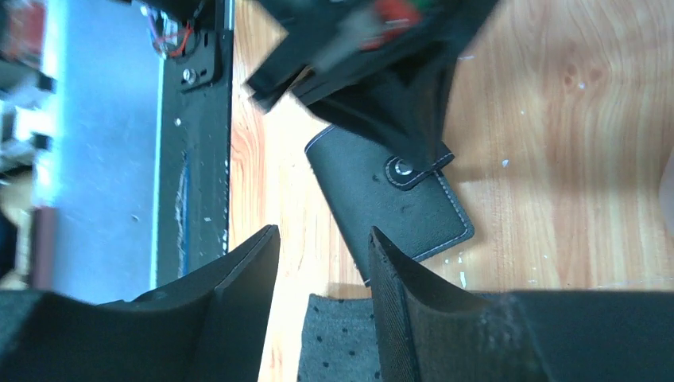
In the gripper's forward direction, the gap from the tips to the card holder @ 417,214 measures thirty-six millimetres.
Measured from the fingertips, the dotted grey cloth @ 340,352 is one hundred twenty-one millimetres away.
